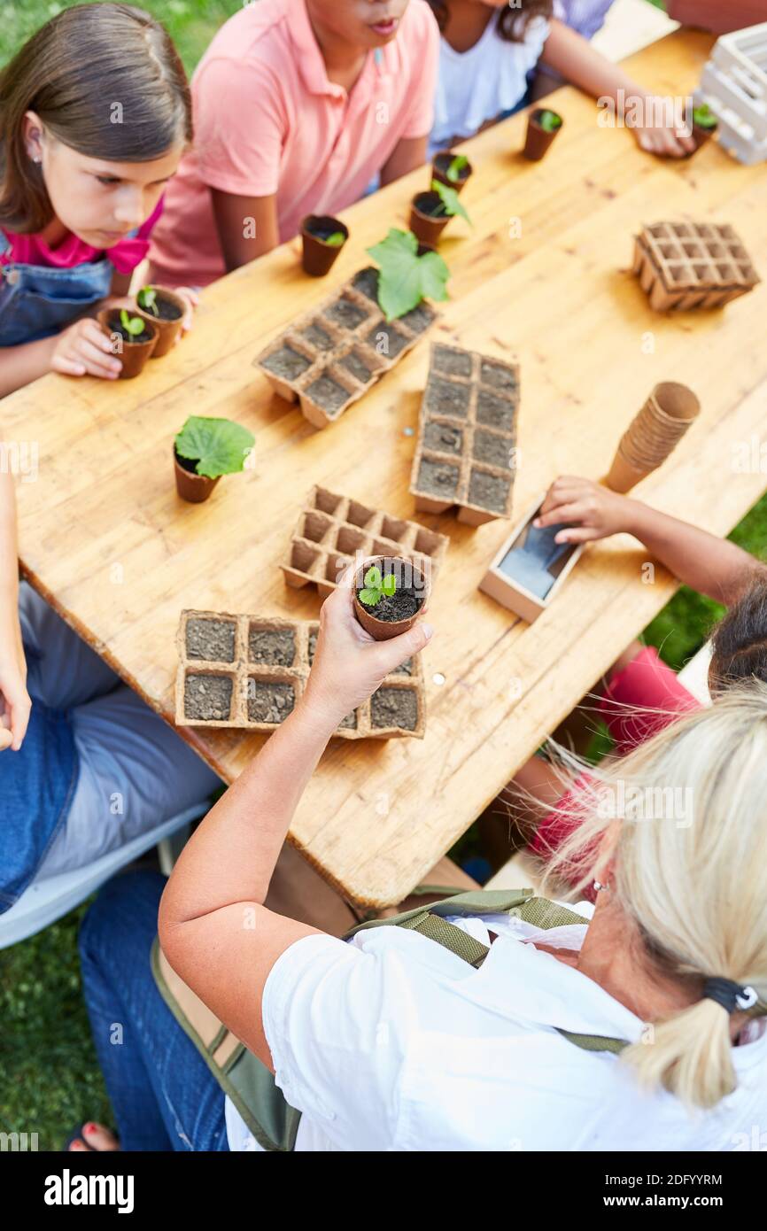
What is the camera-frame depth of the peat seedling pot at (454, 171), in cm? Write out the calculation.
Edges: (431, 171), (472, 171)
Actual size parallel to the image plane ≈ 10.9 cm
Size in the image = 472 - 431 = 41 px
Focal length ≈ 890 px
Depth = focal length × actual size / size in the image = 890 × 10.9 / 41 = 236.6 cm
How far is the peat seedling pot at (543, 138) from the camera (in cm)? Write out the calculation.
Edges: (552, 109), (524, 158)
Actual size parallel to the image plane ≈ 15.7 cm
Size in the image = √((552 - 524)² + (158 - 109)²) = 56 px
Depth = focal length × actual size / size in the image = 890 × 15.7 / 56 = 249.5 cm
